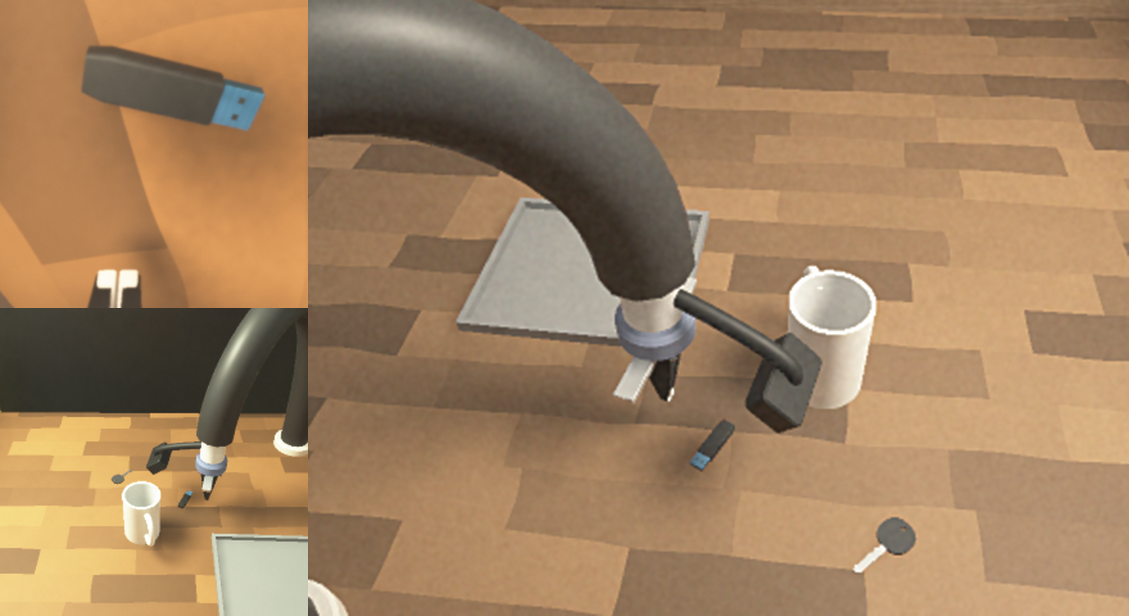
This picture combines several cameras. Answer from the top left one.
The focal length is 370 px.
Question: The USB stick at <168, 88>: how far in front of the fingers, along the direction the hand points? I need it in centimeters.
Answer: Approx. 2.6 cm.

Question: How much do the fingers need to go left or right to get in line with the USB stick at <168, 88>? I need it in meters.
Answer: It comes to 0.014 m to the right.

